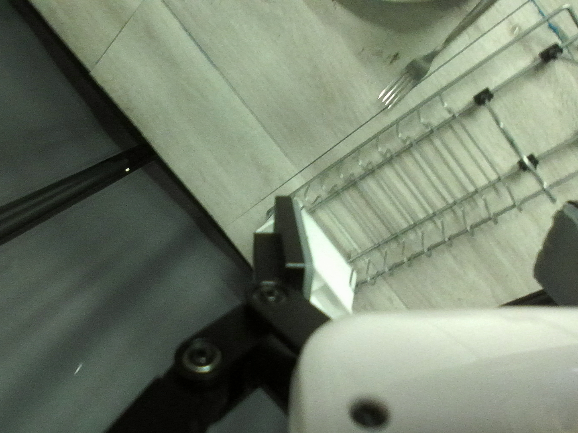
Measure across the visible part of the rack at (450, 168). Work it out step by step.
Physical size ≈ 16.6 cm
Opposite edges: (429, 96), (510, 210)
Apparent size = √((510 - 429)² + (210 - 96)²) = 140 px
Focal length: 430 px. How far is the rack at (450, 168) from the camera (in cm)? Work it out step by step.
Depth = focal length · physical size / apparent size = 430 · 16.6 / 140 = 51.0 cm
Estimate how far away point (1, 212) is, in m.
0.507
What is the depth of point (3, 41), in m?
0.635
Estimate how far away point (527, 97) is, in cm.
46.4
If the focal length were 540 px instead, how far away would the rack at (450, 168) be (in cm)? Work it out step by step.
Depth = focal length · physical size / apparent size = 540 · 16.6 / 140 = 64.0 cm
